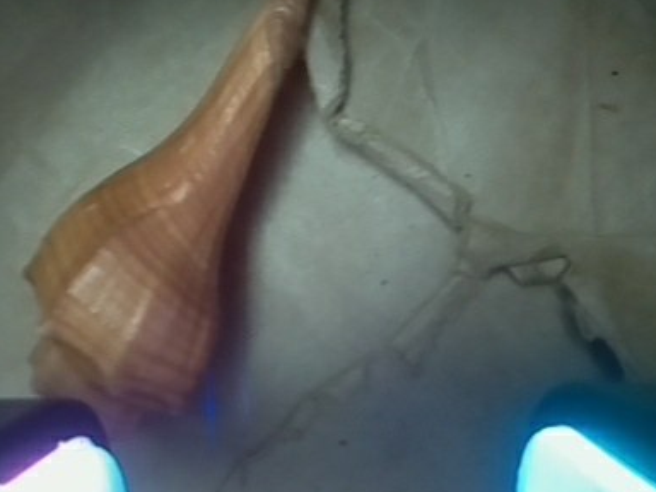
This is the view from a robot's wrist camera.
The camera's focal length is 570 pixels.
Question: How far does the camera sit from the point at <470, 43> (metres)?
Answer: It's about 0.101 metres away.

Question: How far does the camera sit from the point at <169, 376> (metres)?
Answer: It's about 0.083 metres away.

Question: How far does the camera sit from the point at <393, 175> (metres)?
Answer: It's about 0.102 metres away.

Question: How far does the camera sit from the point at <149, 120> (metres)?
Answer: It's about 0.104 metres away.

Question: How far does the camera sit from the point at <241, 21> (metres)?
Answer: It's about 0.103 metres away.

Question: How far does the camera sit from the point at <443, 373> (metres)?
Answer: It's about 0.101 metres away.

